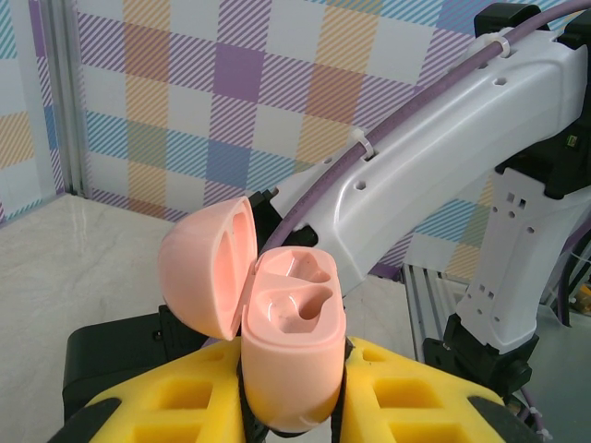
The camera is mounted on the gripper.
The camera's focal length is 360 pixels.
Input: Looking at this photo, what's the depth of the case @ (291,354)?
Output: 62 millimetres
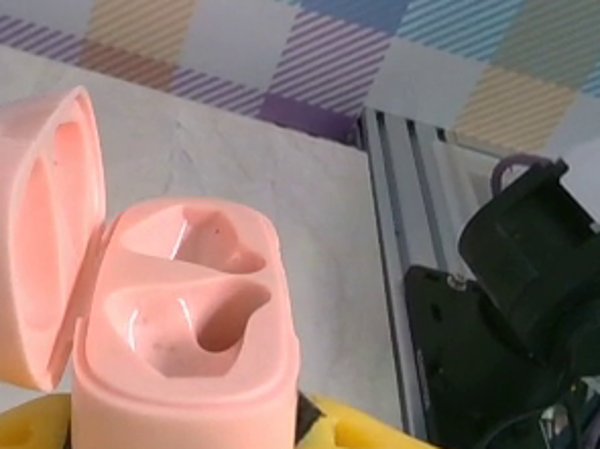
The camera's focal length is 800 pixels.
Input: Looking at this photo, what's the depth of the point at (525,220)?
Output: 432 millimetres
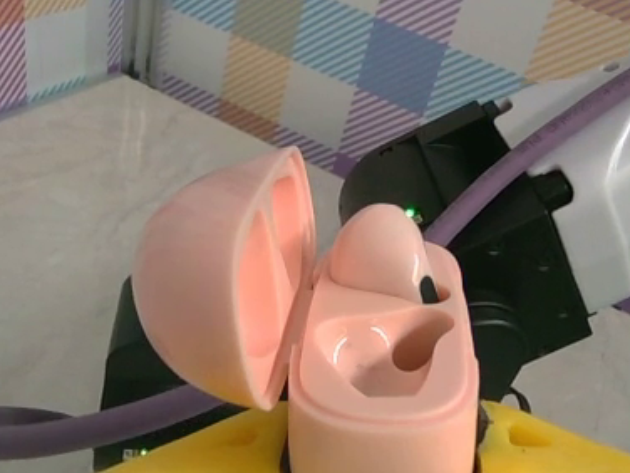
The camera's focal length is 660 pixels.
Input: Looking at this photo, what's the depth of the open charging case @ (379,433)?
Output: 65 millimetres
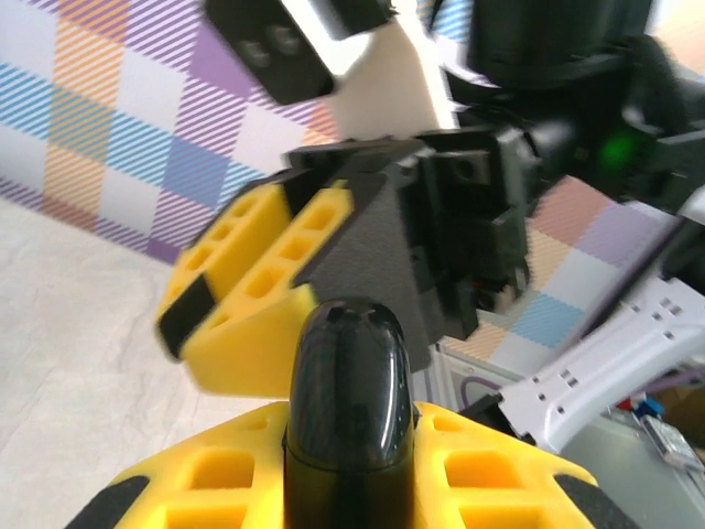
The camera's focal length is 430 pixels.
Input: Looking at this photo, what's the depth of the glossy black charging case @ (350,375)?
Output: 64 millimetres
